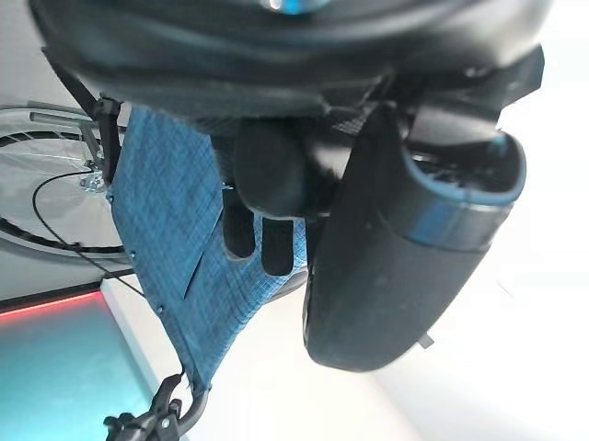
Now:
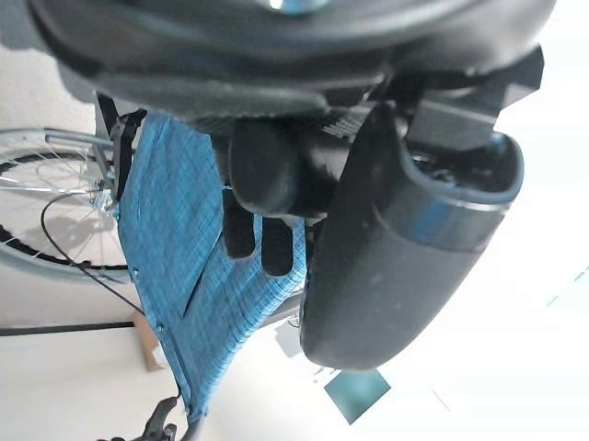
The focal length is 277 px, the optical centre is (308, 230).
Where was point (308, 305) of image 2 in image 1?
on the gripper
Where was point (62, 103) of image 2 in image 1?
hidden
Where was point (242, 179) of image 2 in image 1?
on the gripper
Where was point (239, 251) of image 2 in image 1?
on the gripper
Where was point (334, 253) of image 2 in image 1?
on the gripper
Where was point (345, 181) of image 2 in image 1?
on the gripper
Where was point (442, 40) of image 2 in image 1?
on the gripper
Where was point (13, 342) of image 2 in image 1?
hidden
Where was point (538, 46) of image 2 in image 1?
on the gripper
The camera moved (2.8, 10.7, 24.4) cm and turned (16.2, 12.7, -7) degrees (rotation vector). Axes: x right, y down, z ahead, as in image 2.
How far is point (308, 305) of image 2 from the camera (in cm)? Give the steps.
In image 1: it moves with the camera, so can't triangulate
Depth by eye ≈ 8.1 cm
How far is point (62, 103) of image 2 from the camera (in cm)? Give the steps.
In image 1: hidden, so can't triangulate
Depth by eye ≈ 68.6 cm
